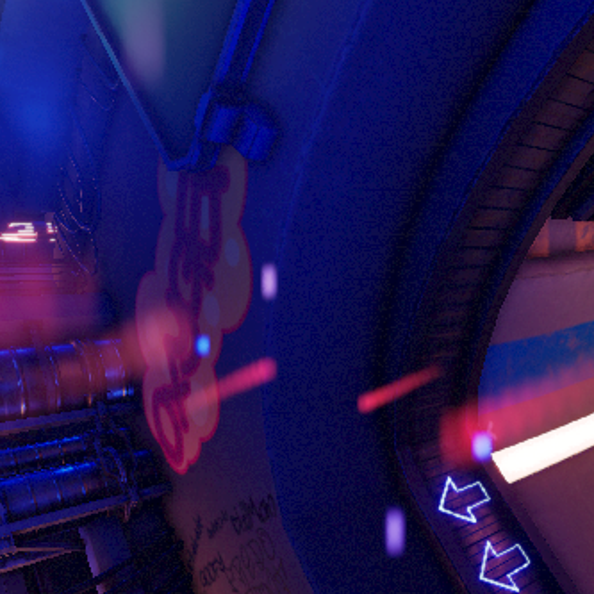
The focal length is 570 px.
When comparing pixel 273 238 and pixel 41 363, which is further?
pixel 41 363

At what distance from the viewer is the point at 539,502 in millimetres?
12031

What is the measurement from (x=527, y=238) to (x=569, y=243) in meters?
3.45

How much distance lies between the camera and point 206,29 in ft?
27.4

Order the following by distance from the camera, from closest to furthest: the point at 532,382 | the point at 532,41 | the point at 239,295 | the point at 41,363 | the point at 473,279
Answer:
the point at 532,41 → the point at 239,295 → the point at 473,279 → the point at 41,363 → the point at 532,382

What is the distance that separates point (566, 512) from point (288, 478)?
733 centimetres

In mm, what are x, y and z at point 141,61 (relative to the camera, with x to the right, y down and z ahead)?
(-2467, -3678, 10093)

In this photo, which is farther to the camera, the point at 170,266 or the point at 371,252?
the point at 170,266

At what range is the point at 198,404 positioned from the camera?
10.8 m

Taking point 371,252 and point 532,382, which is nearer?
point 371,252

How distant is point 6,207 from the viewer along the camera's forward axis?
12.6 meters

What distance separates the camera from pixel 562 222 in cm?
1255

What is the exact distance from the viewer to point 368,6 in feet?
22.6

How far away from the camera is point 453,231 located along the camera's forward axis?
9132 mm

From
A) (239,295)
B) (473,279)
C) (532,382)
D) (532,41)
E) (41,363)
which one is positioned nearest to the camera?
(532,41)

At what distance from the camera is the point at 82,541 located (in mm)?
12144

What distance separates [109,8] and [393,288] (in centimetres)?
690

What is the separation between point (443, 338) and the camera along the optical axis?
10889 millimetres

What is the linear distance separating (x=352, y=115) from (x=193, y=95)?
2.41m

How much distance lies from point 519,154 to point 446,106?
63.2 inches

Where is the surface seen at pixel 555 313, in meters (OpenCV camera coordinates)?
(6.14, 0.44, 13.34)

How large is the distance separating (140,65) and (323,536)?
8241 millimetres

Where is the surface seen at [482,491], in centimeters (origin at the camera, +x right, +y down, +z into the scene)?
(378, 396, 1093)
